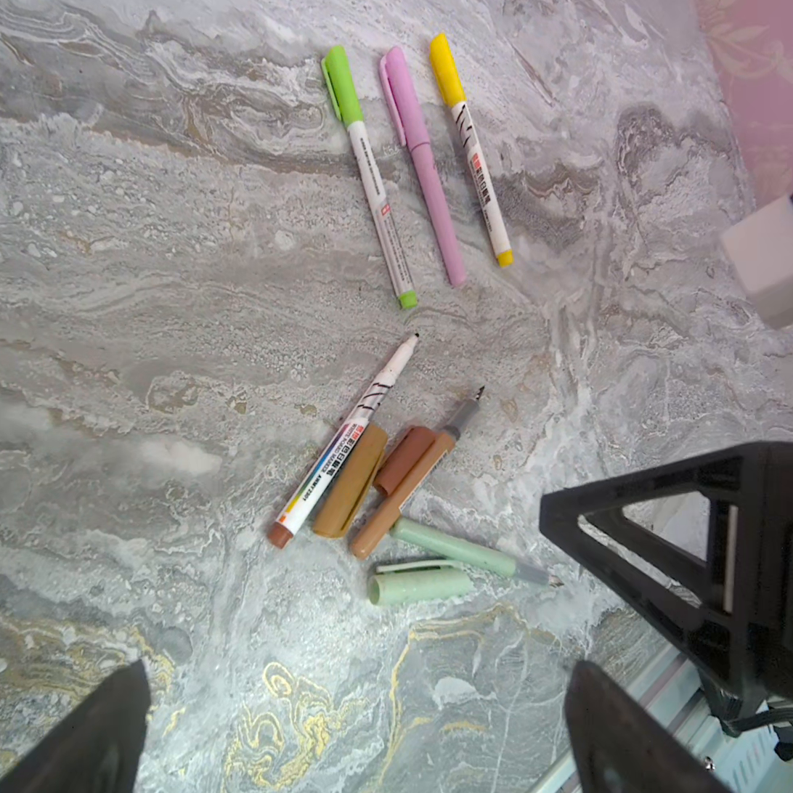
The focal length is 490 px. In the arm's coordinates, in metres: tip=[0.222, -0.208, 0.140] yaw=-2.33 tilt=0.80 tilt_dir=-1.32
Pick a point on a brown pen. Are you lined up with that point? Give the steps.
Brown pen: pixel (369, 537)
Spot straight below the gripper: (204, 594)
Error right in the picture ≈ 0.076 m
Error up in the picture ≈ 0.020 m
Picture right, in the arm's axes = (cos(yaw), sin(yaw)) = (cos(-2.33), sin(-2.33)) = (-0.688, -0.725)
Picture up, in the arm's axes = (-sin(yaw), cos(yaw)) = (0.725, -0.688)
Move = error right × picture right + error up × picture up = 0.076 × (-0.688, -0.725) + 0.020 × (0.725, -0.688) = (-0.038, -0.069) m
New position = tip + move = (0.222, -0.208) + (-0.038, -0.069) = (0.184, -0.277) m
Length of the move = √((-0.038)² + (-0.069)²) = 0.079 m
Lined up (within 0.02 m)? 0.079 ≥ 0.02, so no
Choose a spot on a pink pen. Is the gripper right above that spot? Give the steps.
Pink pen: pixel (398, 92)
Spot straight below the gripper: (204, 594)
Error right in the picture ≈ 0.098 m
Error up in the picture ≈ 0.261 m
Picture right, in the arm's axes = (cos(yaw), sin(yaw)) = (cos(-2.33), sin(-2.33)) = (-0.688, -0.725)
Picture up, in the arm's axes = (-sin(yaw), cos(yaw)) = (0.725, -0.688)
Move = error right × picture right + error up × picture up = 0.098 × (-0.688, -0.725) + 0.261 × (0.725, -0.688) = (0.122, -0.251) m
New position = tip + move = (0.222, -0.208) + (0.122, -0.251) = (0.344, -0.459) m
Length of the move = √(0.122² + (-0.251)²) = 0.279 m
Lined up (within 0.02 m)? 0.279 ≥ 0.02, so no
